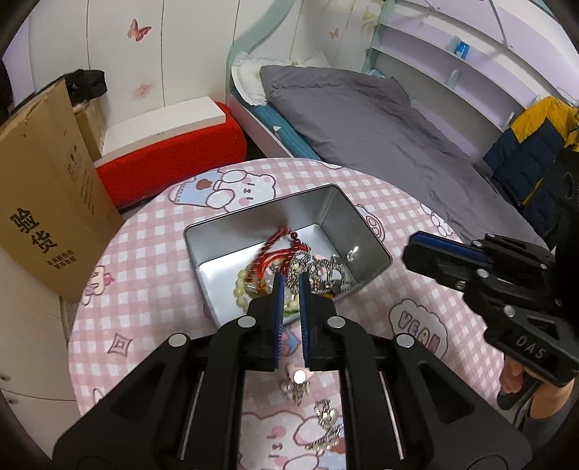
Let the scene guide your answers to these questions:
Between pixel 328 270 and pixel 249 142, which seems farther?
pixel 249 142

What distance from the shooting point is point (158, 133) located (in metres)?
0.816

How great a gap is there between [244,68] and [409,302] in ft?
4.169

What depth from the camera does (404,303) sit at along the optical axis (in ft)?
0.704

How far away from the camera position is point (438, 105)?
45.76 inches

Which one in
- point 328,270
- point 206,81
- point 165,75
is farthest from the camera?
point 206,81

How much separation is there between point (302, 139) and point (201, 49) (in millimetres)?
774

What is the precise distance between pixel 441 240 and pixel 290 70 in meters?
1.167

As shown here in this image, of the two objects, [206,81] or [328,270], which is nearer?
[328,270]

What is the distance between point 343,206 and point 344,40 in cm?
164.1

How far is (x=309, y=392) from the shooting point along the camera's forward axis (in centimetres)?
15.0

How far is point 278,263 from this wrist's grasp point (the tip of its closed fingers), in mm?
80

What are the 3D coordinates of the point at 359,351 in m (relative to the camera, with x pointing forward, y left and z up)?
(0.061, -0.022, -0.042)

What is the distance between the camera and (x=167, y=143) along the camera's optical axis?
844 millimetres

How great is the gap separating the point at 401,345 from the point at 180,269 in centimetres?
19.9

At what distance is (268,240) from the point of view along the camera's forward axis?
8.84 inches

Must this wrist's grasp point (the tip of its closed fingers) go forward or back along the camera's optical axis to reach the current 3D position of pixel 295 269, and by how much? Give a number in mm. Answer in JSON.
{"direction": "forward", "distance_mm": 81}

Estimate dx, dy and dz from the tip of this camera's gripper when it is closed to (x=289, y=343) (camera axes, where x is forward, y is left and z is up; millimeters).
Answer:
(45, 1, -71)

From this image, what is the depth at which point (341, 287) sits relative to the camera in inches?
8.39

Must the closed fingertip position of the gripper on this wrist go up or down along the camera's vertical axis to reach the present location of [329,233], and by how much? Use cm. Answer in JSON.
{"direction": "up", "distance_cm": 2.3}

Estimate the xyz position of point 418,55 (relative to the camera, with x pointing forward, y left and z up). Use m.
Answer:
(1.052, -0.895, 1.180)

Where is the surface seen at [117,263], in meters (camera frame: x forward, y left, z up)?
(0.182, 0.185, -0.043)

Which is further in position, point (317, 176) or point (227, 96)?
point (227, 96)

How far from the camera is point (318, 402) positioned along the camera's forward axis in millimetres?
145

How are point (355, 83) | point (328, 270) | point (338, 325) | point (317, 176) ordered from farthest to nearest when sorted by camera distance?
point (355, 83) > point (317, 176) > point (328, 270) > point (338, 325)

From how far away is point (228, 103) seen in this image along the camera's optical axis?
1153 mm

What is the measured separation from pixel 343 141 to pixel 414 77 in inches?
45.75
